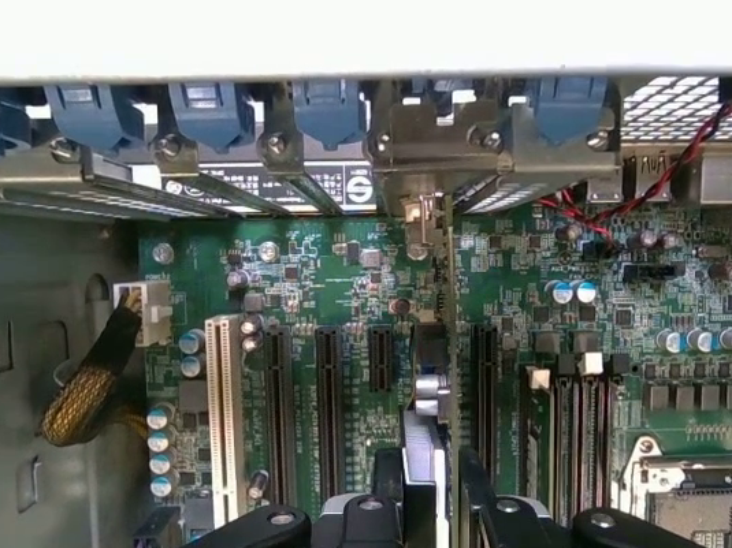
From the camera's point of view, is point x=37, y=332 more than 310 millimeters away? Yes or no?
No
Point x=673, y=453 to the motherboard at x=360, y=282, how far?
Approximately 147 millimeters
Compute the norm of the vector from point x=489, y=26 to point x=37, y=332.
Approximately 161 millimeters
Which sits further from the lens, point x=115, y=398 or point x=489, y=26?
Point x=115, y=398
what is distance of the motherboard at x=360, y=282 to the camera
Approximately 214 millimeters
